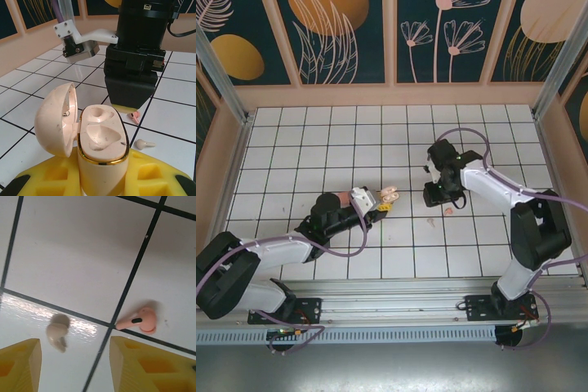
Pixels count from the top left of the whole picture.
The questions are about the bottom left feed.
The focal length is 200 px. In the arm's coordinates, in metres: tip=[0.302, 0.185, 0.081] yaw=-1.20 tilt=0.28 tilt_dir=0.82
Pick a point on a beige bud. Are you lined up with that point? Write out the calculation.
Beige bud: pixel (58, 332)
Going straight down, the gripper lands at: (84, 299)
Offset right in the image ~ -0.023 m
Offset up in the image ~ -0.032 m
Image right, in the arm's axes = (cos(yaw), sin(yaw)) = (cos(-1.20), sin(-1.20)) = (0.362, -0.932)
Image up, in the arm's axes = (-sin(yaw), cos(yaw)) = (0.932, 0.362)
Move = offset right * image right + offset up * image up = -0.023 * (0.362, -0.932) + (-0.032) * (0.932, 0.362) = (-0.038, 0.010) m
New position = tip + move = (0.302, 0.185) + (-0.038, 0.010) = (0.264, 0.195) m
Length of the move = sqrt((-0.038)**2 + 0.010**2) = 0.039 m
Lined up (within 0.02 m)? 0.039 >= 0.02, so no
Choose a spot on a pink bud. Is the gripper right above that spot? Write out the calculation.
Pink bud: pixel (140, 320)
Going straight down, the gripper lands at: (84, 299)
Offset right in the image ~ 0.043 m
Offset up in the image ~ -0.011 m
Image right, in the arm's axes = (cos(yaw), sin(yaw)) = (cos(-1.20), sin(-1.20)) = (0.362, -0.932)
Image up, in the arm's axes = (-sin(yaw), cos(yaw)) = (0.932, 0.362)
Move = offset right * image right + offset up * image up = 0.043 * (0.362, -0.932) + (-0.011) * (0.932, 0.362) = (0.005, -0.044) m
New position = tip + move = (0.302, 0.185) + (0.005, -0.044) = (0.307, 0.141) m
Length of the move = sqrt(0.005**2 + (-0.044)**2) = 0.044 m
Lined up (within 0.02 m)? 0.044 >= 0.02, so no
